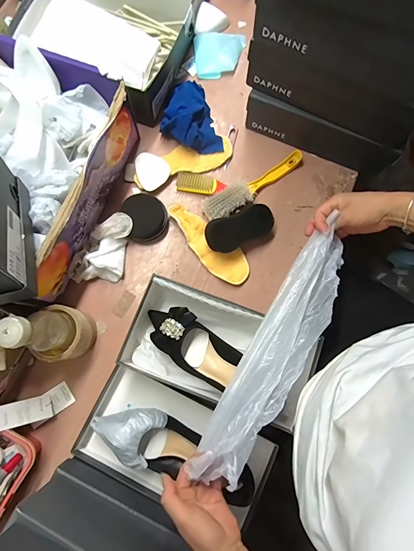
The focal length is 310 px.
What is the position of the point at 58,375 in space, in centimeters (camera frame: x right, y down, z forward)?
(-27.1, 18.3, 57.0)

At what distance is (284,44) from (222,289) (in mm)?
408

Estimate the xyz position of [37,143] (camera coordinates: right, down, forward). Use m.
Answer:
(-0.269, -0.209, 0.495)

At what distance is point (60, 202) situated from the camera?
1.670 ft

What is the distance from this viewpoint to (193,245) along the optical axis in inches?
24.02

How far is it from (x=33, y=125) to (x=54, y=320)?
316mm

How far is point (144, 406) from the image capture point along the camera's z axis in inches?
21.99

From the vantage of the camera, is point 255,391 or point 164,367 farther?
point 164,367

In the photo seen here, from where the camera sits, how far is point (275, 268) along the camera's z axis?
2.011ft

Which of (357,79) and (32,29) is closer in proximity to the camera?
(357,79)

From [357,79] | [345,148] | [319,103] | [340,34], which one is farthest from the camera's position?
[345,148]

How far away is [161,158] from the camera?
0.632 m

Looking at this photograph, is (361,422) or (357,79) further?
(357,79)

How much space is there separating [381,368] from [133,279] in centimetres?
43.5

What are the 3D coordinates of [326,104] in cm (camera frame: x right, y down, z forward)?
(20.6, -29.4, 53.7)

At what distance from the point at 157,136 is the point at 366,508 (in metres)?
0.675

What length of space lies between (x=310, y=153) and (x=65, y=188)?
48.7 centimetres

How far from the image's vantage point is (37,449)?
0.533 m

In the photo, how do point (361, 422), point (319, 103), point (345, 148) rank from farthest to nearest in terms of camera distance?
point (345, 148)
point (319, 103)
point (361, 422)

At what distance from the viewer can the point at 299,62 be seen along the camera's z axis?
0.487m

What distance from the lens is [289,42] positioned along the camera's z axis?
0.465 m

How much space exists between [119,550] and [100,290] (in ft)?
1.280

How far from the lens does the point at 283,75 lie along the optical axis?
1.720 ft
